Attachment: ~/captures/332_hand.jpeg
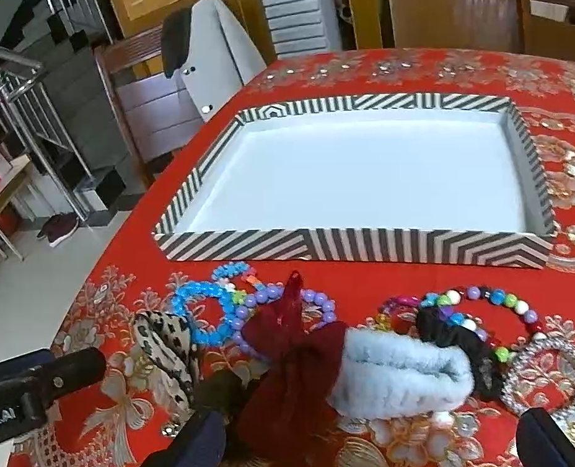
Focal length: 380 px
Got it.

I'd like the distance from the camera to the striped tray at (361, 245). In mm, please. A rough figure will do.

Approximately 270 mm.

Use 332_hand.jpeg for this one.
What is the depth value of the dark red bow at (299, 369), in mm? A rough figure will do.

Approximately 182 mm.

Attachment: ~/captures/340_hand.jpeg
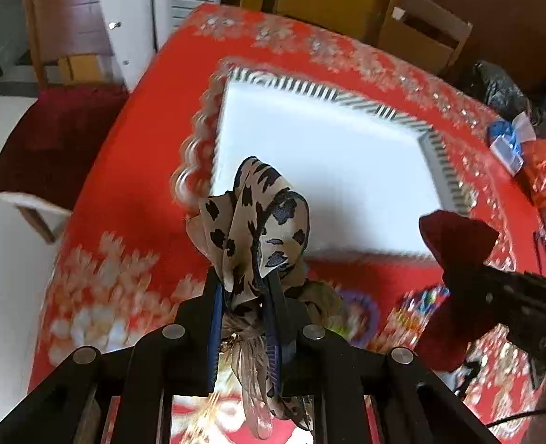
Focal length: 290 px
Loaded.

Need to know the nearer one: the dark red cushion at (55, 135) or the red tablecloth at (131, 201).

The red tablecloth.

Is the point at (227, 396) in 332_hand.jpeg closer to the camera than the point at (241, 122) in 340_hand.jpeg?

Yes.

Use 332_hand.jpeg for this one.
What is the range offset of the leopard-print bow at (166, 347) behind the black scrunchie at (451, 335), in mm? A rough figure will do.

Approximately 55 mm.

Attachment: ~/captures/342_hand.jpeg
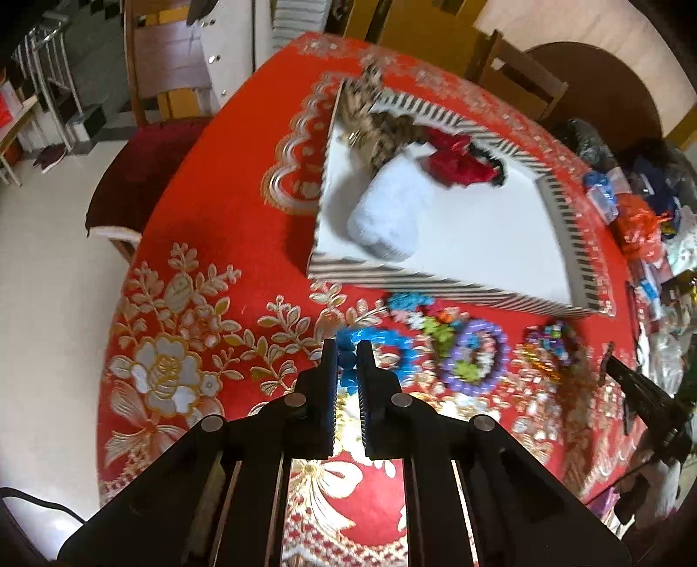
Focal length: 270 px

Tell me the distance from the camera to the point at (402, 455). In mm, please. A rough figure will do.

Approximately 65 mm.

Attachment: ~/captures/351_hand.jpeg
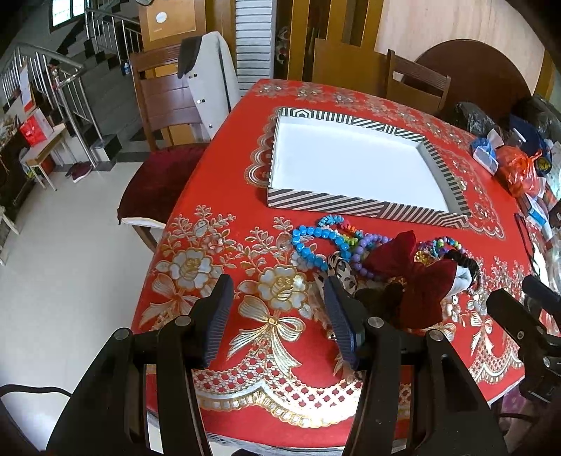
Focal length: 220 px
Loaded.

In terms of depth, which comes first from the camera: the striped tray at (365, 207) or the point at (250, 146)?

The striped tray at (365, 207).

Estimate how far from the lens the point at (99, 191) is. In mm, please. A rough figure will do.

Approximately 1292 mm.

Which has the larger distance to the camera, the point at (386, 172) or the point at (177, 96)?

The point at (177, 96).

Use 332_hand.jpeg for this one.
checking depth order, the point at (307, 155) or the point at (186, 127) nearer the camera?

The point at (307, 155).

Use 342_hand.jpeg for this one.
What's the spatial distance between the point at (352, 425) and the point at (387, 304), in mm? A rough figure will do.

Approximately 84 mm.

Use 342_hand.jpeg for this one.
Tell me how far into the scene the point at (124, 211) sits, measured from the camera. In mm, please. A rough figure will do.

Approximately 458 mm.

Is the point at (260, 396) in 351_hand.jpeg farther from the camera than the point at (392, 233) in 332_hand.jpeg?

No.

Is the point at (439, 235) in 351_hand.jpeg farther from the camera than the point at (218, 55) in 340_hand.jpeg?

No.

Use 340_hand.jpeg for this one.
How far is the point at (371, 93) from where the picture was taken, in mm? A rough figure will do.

Approximately 455 mm.

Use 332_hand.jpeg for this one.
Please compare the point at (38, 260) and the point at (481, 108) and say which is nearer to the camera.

The point at (481, 108).

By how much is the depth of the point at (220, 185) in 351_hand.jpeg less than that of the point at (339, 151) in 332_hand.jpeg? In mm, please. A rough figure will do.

108 mm.

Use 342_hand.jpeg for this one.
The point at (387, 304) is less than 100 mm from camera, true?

No.

